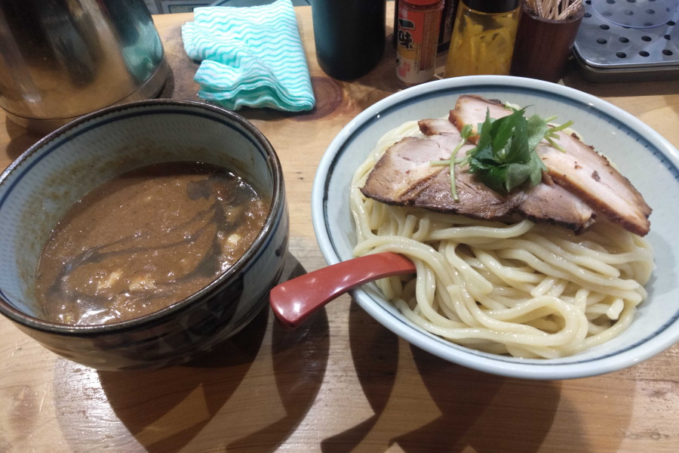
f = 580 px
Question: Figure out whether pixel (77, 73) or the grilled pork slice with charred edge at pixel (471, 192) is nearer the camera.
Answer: The grilled pork slice with charred edge at pixel (471, 192)

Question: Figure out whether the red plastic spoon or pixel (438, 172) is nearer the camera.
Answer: The red plastic spoon

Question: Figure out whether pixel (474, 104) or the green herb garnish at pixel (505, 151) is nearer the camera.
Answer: The green herb garnish at pixel (505, 151)

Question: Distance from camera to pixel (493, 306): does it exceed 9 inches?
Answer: Yes

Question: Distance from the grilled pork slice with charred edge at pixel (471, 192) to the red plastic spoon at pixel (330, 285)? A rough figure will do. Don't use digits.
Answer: Four inches

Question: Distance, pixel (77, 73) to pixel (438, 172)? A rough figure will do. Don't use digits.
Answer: Twelve inches

